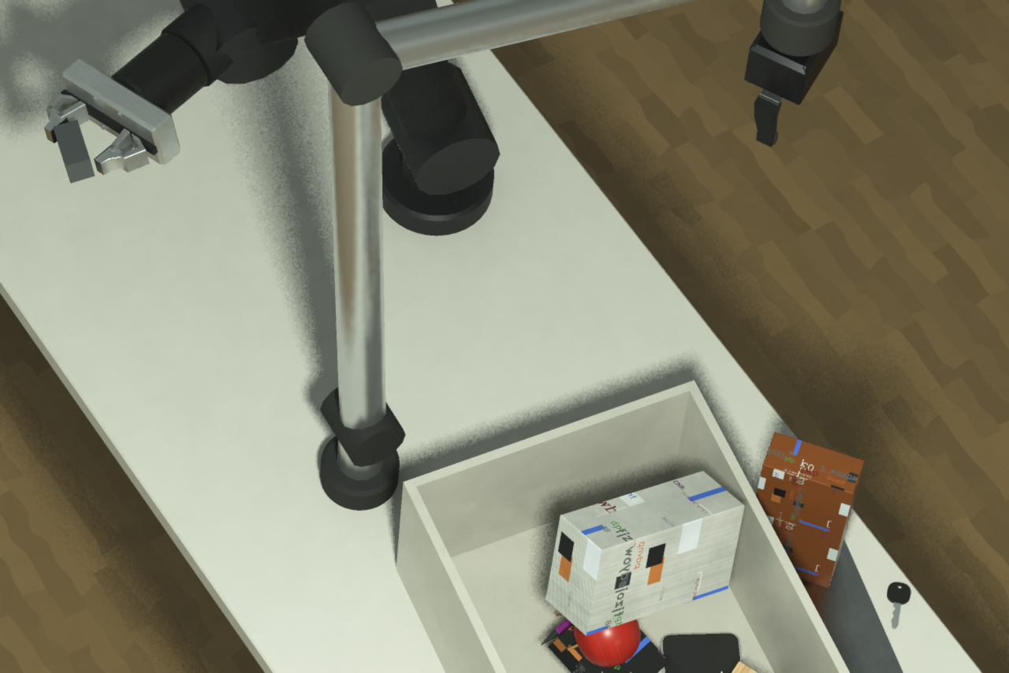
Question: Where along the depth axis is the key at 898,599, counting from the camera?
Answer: From the viewpoint of this photo, the key at 898,599 is 13.4 feet away.

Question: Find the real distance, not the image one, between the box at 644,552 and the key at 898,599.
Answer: The box at 644,552 and the key at 898,599 are 1.2 feet apart.

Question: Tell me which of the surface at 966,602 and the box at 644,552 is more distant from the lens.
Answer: Of the surface at 966,602 and the box at 644,552, the more remote from the camera is the surface at 966,602.

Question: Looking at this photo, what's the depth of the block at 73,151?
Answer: The camera is separated from the block at 73,151 by 13.0 feet.

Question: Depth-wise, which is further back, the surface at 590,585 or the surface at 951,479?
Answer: Comparing the surface at 951,479 and the surface at 590,585, the more distant object is the surface at 951,479.

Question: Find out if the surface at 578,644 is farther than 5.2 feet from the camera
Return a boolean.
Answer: True

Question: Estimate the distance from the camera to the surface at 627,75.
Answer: The surface at 627,75 lies at roughly 17.3 feet from the camera.

